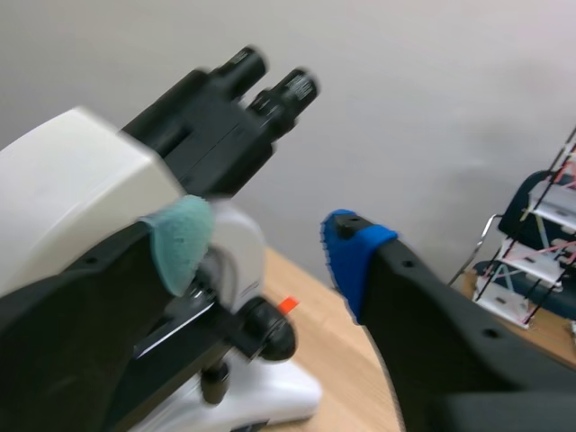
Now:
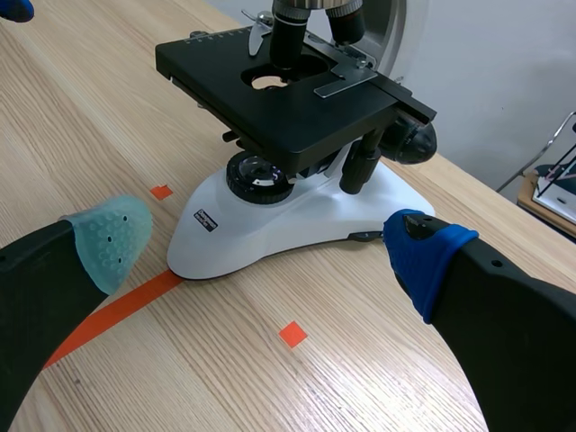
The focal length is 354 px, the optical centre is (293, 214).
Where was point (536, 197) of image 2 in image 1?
[476, 300]
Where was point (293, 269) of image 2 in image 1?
out of view
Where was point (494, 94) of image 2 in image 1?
[425, 199]
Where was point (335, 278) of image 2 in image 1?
out of view
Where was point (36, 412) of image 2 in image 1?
out of view
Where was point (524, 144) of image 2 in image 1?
[462, 241]
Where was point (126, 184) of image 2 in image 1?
out of view
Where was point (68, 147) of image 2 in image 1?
out of view
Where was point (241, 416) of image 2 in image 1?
out of view
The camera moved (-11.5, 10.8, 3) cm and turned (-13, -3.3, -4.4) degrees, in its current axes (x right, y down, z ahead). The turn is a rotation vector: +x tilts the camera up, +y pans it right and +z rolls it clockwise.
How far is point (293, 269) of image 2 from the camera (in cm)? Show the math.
In image 1: out of view, so can't triangulate
Depth by eye ~ 36.0 cm
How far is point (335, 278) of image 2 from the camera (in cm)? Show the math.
In image 1: out of view, so can't triangulate
Depth by eye ~ 36.2 cm
